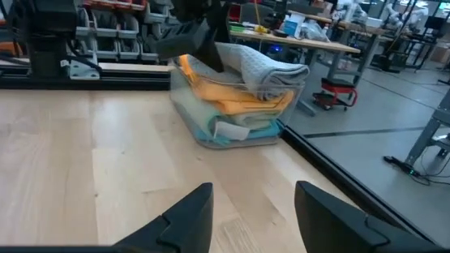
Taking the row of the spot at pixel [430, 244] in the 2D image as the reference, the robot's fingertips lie above it.
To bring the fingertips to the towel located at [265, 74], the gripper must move 3.6 centimeters to the right, 2.6 centimeters up and 24.8 centimeters forward.
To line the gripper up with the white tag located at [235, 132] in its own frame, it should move 0.1 centimeters to the left and 6.0 centimeters down.
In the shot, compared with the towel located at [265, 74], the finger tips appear lower.
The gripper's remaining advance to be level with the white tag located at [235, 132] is 27.4 centimeters.
